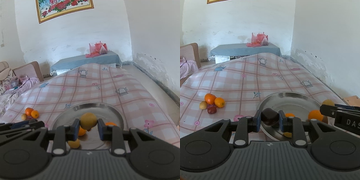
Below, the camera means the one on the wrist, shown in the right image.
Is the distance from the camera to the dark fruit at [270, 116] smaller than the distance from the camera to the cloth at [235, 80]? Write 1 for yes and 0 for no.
1
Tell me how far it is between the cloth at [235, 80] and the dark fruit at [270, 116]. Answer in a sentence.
From the cloth at [235, 80] to the dark fruit at [270, 116] it is 35.6cm.
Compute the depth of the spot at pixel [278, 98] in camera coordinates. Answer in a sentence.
The range from the camera to the spot at pixel [278, 98] is 34.0cm.
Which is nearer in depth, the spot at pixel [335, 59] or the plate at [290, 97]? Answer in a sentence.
Of the spot at pixel [335, 59] and the plate at [290, 97], the shallower in depth is the plate at [290, 97].
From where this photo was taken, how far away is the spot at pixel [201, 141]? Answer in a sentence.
In camera coordinates, the spot at pixel [201, 141] has a depth of 5.3cm.
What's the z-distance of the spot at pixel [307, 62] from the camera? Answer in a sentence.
The depth of the spot at pixel [307, 62] is 183.1cm.
